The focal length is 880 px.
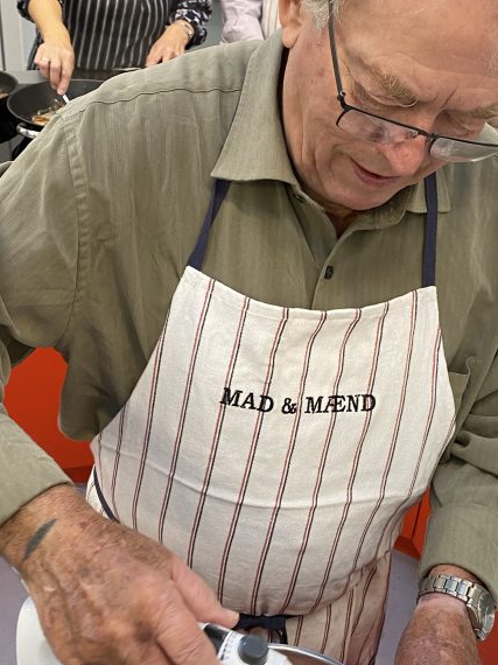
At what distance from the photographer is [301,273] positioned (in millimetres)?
1025

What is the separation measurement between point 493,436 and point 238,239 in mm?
448

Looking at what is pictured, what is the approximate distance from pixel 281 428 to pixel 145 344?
0.62 ft

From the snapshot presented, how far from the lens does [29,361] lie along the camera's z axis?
235 centimetres

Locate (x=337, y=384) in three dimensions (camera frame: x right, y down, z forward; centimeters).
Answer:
(11, 6, 105)

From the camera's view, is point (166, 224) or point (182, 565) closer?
point (182, 565)

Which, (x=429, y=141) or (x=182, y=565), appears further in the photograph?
(x=429, y=141)

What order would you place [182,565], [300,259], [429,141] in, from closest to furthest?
[182,565], [429,141], [300,259]

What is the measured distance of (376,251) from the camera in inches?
41.0

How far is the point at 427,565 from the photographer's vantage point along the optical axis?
106 cm

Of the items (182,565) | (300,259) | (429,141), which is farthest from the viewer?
(300,259)

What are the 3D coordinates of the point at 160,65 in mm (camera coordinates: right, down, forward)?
(-103, -310, 1063)

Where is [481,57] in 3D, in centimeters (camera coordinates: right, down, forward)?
(21, -24, 80)

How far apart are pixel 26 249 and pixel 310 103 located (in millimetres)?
331

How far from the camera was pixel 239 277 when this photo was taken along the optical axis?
1.01 meters

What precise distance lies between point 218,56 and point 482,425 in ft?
1.89

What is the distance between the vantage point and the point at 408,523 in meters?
2.46

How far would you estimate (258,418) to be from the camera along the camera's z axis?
104 cm

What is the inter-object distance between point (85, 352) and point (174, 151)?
26cm

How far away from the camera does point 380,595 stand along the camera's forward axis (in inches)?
52.9

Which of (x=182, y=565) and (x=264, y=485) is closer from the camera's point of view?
(x=182, y=565)

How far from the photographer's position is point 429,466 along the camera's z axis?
1.16m

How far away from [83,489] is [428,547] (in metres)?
1.65
